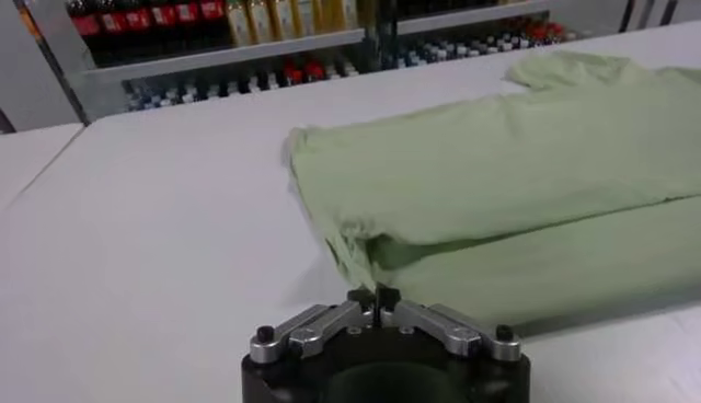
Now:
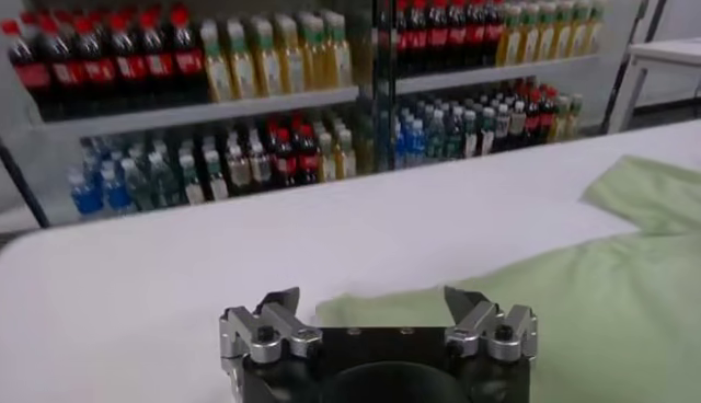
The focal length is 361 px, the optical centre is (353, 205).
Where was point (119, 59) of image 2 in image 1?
[154, 9]
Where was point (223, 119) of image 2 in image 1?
[244, 63]
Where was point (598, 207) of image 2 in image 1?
[521, 88]
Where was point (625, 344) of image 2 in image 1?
[491, 149]
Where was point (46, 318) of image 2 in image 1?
[123, 150]
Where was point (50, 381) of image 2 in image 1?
[131, 173]
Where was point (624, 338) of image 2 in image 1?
[492, 147]
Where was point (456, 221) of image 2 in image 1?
[405, 99]
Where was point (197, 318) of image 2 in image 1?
[216, 147]
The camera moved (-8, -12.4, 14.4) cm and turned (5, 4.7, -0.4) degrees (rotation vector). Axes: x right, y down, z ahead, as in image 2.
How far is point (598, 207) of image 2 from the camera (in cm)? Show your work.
Same point in image 1: (521, 88)
Lens distortion: small
Corrected for the turn = (521, 88) rotated by (-5, -4.7, 0.4) degrees = (483, 126)
Disparity in x = 483 - 598 = -115 px
Pixels from centre = 483 - 353 = 130 px
Depth = (focal length · move right - pixels from centre · move ahead) / disparity = (361 · (-8) - 130 · 14.4) / (-115) = (-2888 - 1872) / (-115) = -4760 / (-115) = 41.4 cm
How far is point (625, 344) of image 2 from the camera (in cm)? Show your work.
Same point in image 1: (491, 149)
Lens distortion: small
Corrected for the turn = (491, 149) rotated by (-5, -4.7, 0.4) degrees = (457, 183)
Disparity in x = 457 - 625 = -168 px
Pixels from centre = 457 - 353 = 104 px
Depth = (focal length · move right - pixels from centre · move ahead) / disparity = (361 · (-8) - 104 · 14.4) / (-168) = (-2888 - 1497.6) / (-168) = -4385.6 / (-168) = 26.1 cm
